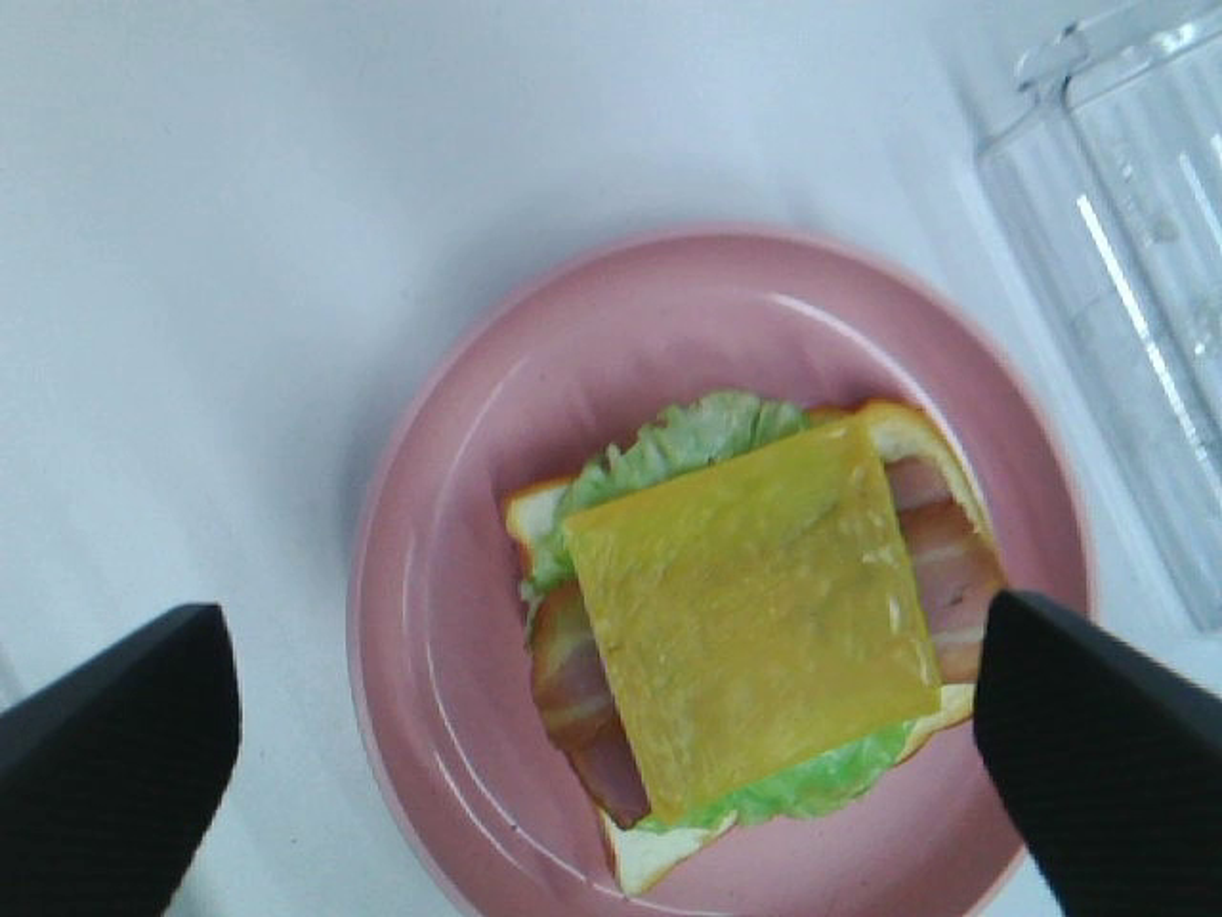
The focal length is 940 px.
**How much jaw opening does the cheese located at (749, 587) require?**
8.7 cm or so.

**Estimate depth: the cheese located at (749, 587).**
Approximately 25.2 cm.

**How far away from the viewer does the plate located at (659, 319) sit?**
Looks like 27.9 cm.

